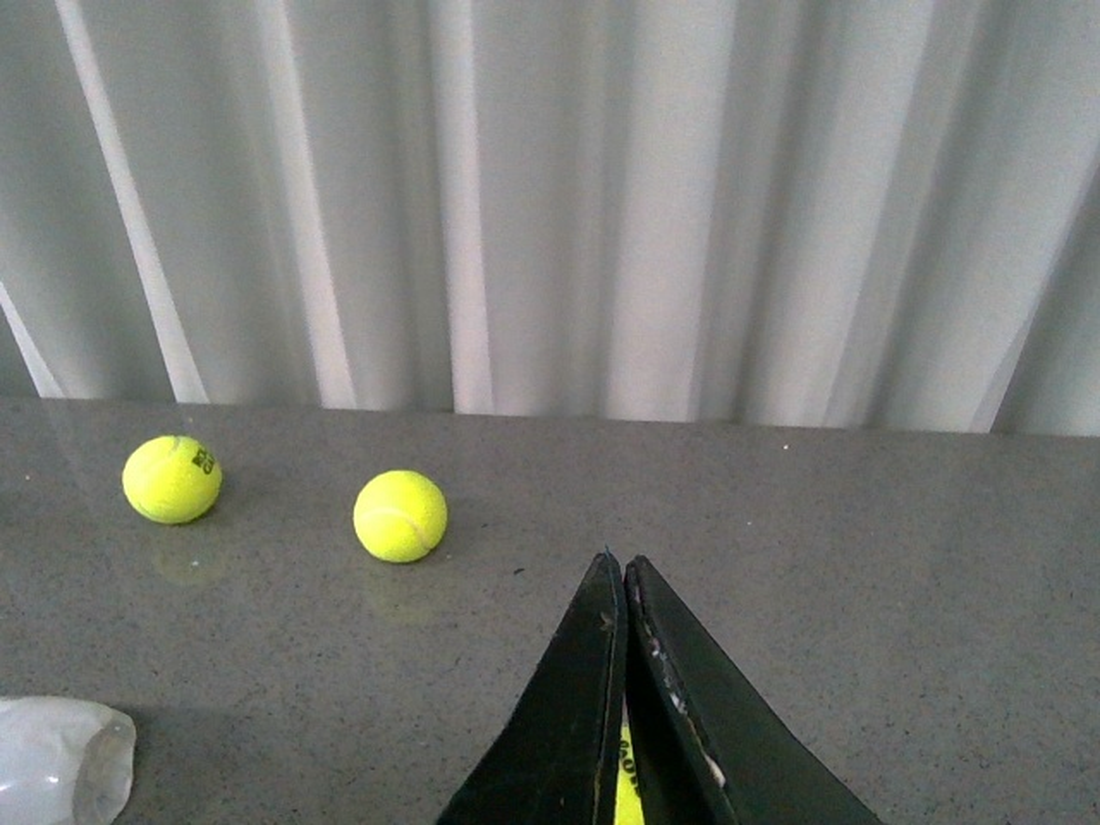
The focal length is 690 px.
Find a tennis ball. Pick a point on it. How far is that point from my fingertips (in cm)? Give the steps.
Where the fingertips would meet: pixel (604, 574), depth ≈ 10.0 cm
Tennis ball: pixel (399, 516), depth ≈ 48.2 cm
Ahead = object depth - fingertip depth = 48.2 - 10.0 = 38.2 cm
Right of the fingertips ≈ -11.4 cm
Down from the fingertips ≈ 4.5 cm
Total distance = sqrt(ahead^2 + right^2 + down^2) = sqrt(38.2^2 + (-11.4)^2 + 4.5^2) = 40.1 cm
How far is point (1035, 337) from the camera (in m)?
0.674
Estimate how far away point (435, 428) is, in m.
0.680
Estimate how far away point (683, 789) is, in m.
0.068
